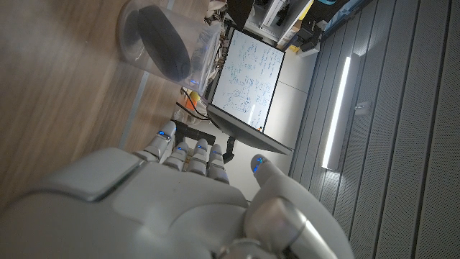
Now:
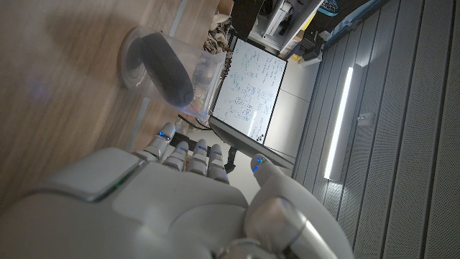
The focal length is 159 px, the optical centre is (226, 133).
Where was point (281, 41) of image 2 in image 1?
[278, 32]
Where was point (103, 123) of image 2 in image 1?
[103, 94]
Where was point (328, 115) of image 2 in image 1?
[325, 106]
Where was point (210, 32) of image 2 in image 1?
[206, 19]
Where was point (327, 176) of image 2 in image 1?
[325, 165]
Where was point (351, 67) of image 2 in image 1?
[348, 57]
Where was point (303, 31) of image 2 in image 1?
[301, 21]
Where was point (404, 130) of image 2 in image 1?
[400, 118]
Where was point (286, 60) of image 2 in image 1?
[284, 51]
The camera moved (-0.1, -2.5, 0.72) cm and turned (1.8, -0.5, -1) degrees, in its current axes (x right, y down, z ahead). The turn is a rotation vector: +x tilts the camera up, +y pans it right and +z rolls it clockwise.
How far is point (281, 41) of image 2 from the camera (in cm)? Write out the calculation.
Same point in image 1: (278, 32)
Lens distortion: small, but non-square pixels can throw off triangulation
Depth ~ 229.9 cm
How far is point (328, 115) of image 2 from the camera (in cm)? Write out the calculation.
Same point in image 1: (325, 106)
Lens distortion: small
With the camera's turn undone = (325, 106) rotated by (-1.8, 0.5, 1) degrees = (327, 113)
Shift in y = 113 - 115 = -2 px, too small to triangulate
Depth ~ 207.7 cm
